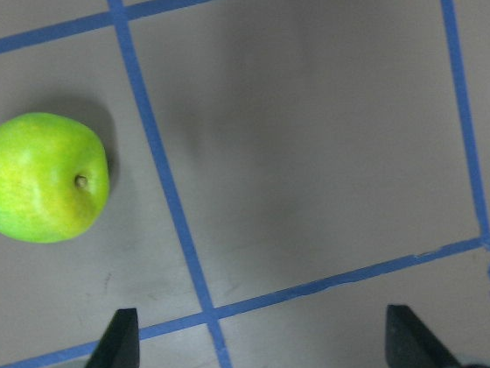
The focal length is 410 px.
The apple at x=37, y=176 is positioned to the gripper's left.
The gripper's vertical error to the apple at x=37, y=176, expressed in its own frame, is 0.045 meters up.
